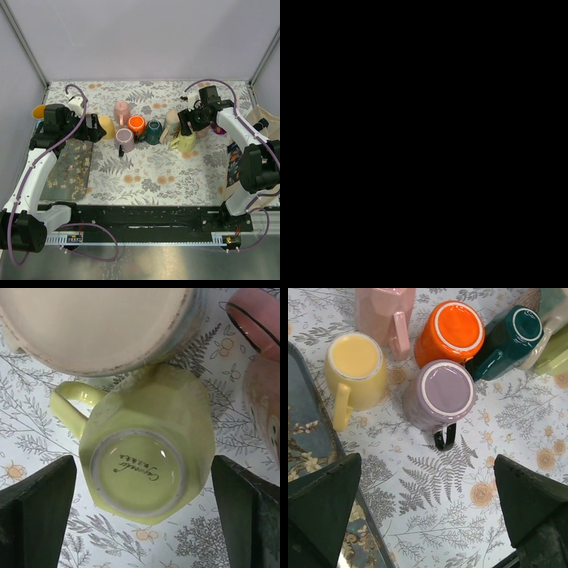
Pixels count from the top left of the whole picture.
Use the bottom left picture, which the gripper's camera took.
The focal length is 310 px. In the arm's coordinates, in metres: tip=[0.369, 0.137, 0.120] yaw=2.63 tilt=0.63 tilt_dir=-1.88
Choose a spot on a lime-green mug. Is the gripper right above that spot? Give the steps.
Lime-green mug: pixel (142, 461)
Where the gripper would land: (141, 464)
Offset right in the picture: about 0.000 m
Offset up in the picture: about 0.001 m
Picture right, in the arm's axes = (cos(yaw), sin(yaw)) = (cos(2.63), sin(2.63)) = (-0.872, 0.490)
Picture up, in the arm's axes = (-sin(yaw), cos(yaw)) = (-0.490, -0.872)
Move = offset right * picture right + offset up * picture up = 0.000 * (-0.872, 0.490) + 0.001 * (-0.490, -0.872) = (0.000, -0.001) m
Goal = tip + move = (0.369, 0.137) + (0.000, -0.001) = (0.369, 0.136) m
Distance to move = sqrt(0.000^2 + (-0.001)^2) = 0.001 m
Lined up (within 0.02 m)? 0.001 < 0.02, so yes
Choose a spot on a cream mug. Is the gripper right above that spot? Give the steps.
Cream mug: pixel (90, 297)
Where the gripper would land: (141, 464)
Offset right in the picture: about -0.011 m
Offset up in the picture: about 0.072 m
Picture right, in the arm's axes = (cos(yaw), sin(yaw)) = (cos(2.63), sin(2.63)) = (-0.872, 0.490)
Picture up, in the arm's axes = (-sin(yaw), cos(yaw)) = (-0.490, -0.872)
Move = offset right * picture right + offset up * picture up = -0.011 * (-0.872, 0.490) + 0.072 * (-0.490, -0.872) = (-0.026, -0.068) m
Goal = tip + move = (0.369, 0.137) + (-0.026, -0.068) = (0.343, 0.069) m
Distance to move = sqrt((-0.026)^2 + (-0.068)^2) = 0.073 m
Lined up (within 0.02 m)? 0.073 >= 0.02, so no
